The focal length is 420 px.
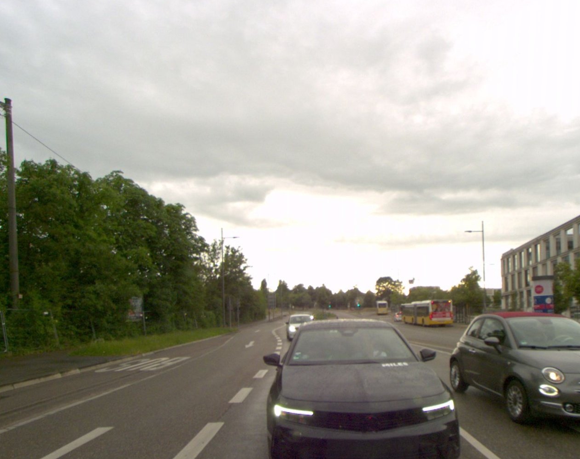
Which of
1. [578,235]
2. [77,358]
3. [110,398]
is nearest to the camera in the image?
[110,398]

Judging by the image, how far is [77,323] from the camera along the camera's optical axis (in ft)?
76.7

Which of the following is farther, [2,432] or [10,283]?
[10,283]

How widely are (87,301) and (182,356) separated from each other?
8485 mm

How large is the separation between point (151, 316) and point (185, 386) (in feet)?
83.7

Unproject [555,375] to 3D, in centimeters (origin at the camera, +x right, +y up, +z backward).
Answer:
(344, -185, -490)

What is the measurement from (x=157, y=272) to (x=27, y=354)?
2188cm

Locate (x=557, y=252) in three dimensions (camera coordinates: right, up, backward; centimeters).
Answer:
(4361, -384, -6581)

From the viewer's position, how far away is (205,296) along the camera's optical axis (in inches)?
1859

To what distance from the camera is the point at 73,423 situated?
6.98 m

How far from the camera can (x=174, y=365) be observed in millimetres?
15185

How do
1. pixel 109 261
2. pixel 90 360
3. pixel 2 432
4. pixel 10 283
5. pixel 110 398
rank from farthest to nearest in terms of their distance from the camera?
pixel 109 261
pixel 10 283
pixel 90 360
pixel 110 398
pixel 2 432

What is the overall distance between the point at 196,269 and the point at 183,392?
137ft

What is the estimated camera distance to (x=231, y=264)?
60196 mm

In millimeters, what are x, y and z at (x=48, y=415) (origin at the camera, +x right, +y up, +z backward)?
(-4536, -3531, -7701)

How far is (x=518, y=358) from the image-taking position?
549cm

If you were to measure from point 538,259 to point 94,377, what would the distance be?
79.7m

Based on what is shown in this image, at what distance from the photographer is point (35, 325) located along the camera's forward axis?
20.0m

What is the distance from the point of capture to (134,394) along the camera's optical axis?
950 centimetres

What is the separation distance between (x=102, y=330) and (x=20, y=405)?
17497mm

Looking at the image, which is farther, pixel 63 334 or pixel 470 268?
pixel 470 268

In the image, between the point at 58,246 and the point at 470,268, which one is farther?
the point at 470,268

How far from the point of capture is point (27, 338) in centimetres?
1958
